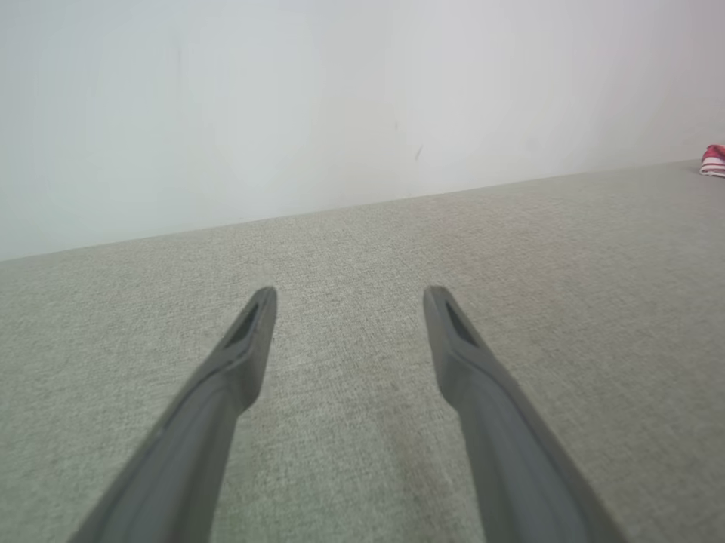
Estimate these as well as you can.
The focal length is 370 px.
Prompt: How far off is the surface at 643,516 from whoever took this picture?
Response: 10.5cm

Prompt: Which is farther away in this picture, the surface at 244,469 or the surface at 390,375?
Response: The surface at 390,375

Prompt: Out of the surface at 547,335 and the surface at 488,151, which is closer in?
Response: The surface at 547,335

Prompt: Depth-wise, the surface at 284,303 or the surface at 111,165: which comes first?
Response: The surface at 284,303

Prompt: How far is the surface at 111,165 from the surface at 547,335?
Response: 45.2cm

